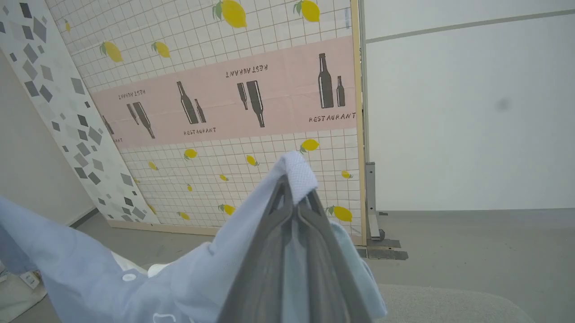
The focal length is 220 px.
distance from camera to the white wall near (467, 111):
84cm.
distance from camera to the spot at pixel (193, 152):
106cm.
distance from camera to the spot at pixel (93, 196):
147cm.
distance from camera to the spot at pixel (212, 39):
80cm.
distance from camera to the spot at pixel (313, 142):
89cm.
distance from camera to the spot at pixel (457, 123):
87cm.
